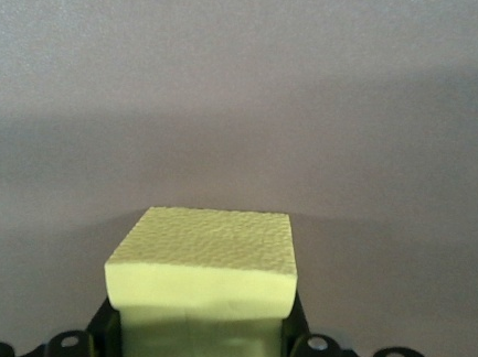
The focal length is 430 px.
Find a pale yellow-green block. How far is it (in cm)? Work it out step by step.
Location: (202, 279)
Edge pixels: (120, 312), (288, 312)
Size in pixels = 288 − 120 = 168 px
True size ≈ 5.2 cm
Depth = focal length × true size / size in pixels = 430 × 5.2 / 168 = 13.3 cm
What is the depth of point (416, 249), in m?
0.18
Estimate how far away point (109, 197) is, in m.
0.18
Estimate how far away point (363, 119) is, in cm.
17.0
